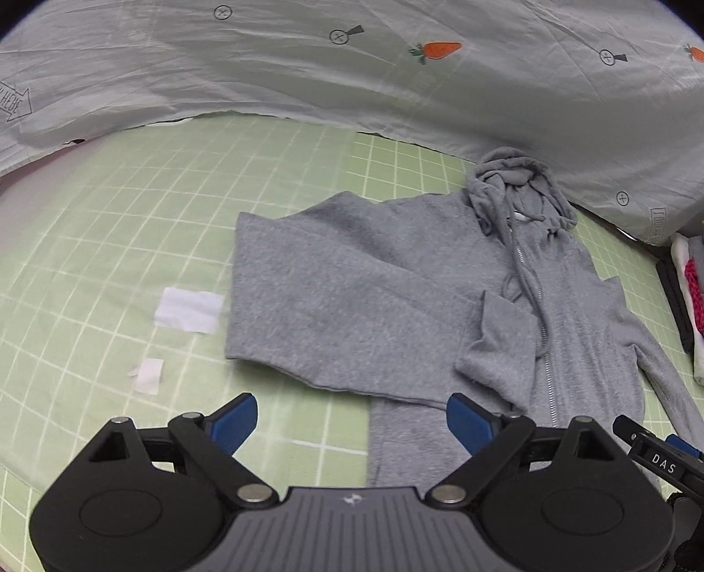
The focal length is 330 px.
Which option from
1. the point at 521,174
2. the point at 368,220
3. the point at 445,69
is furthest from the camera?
the point at 521,174

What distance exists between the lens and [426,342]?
10.29 inches

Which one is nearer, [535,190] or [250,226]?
[250,226]

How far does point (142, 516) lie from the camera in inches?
1.77

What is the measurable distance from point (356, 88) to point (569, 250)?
1.305ft

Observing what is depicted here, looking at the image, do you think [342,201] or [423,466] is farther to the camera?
[342,201]

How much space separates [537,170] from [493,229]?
0.802 ft

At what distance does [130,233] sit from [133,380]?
0.559ft

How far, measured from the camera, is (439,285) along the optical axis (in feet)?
0.975

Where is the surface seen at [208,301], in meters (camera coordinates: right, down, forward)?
(-0.125, -0.014, 0.262)

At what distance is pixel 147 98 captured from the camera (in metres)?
0.376

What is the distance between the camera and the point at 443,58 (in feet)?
1.163

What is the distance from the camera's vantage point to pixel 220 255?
291mm

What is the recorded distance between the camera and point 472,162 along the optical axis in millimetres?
500

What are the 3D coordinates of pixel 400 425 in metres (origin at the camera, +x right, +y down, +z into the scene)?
(0.033, 0.078, 0.228)

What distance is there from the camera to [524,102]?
0.381 metres

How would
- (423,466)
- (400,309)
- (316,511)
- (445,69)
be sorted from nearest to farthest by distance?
(316,511)
(423,466)
(400,309)
(445,69)

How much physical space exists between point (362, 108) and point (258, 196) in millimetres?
260

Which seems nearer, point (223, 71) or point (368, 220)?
point (368, 220)

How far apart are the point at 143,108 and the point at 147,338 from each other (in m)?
0.436

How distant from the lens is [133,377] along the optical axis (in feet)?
0.699

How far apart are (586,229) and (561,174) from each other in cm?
11.2

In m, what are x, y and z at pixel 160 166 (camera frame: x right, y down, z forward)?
(-0.259, -0.203, 0.349)
